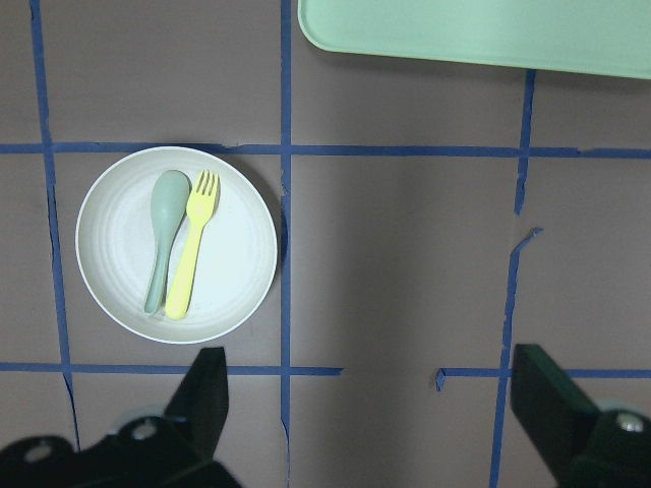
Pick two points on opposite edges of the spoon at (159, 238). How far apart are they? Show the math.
Physical size ~ 14.7 cm
Opposite edges: (144, 308), (175, 170)
Size in the image = sqrt((175 - 144)**2 + (308 - 170)**2) = 141 px
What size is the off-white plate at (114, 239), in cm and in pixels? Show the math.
Physical size ~ 19.6 cm
Opposite edges: (75, 245), (276, 245)
Size in the image = 276 - 75 = 201 px
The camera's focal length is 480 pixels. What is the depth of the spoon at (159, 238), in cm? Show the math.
Depth = focal length * physical size / size in the image = 480 * 14.7 / 141 = 50.0 cm
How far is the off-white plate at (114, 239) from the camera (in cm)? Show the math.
Depth = focal length * physical size / size in the image = 480 * 19.6 / 201 = 46.8 cm
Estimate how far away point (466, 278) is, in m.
0.501
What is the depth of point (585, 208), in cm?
48.8
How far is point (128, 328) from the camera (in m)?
0.487
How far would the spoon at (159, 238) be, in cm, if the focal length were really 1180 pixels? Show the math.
Depth = focal length * physical size / size in the image = 1180 * 14.7 / 141 = 123.0 cm
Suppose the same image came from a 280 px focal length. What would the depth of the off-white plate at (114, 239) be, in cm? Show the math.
Depth = focal length * physical size / size in the image = 280 * 19.6 / 201 = 27.3 cm
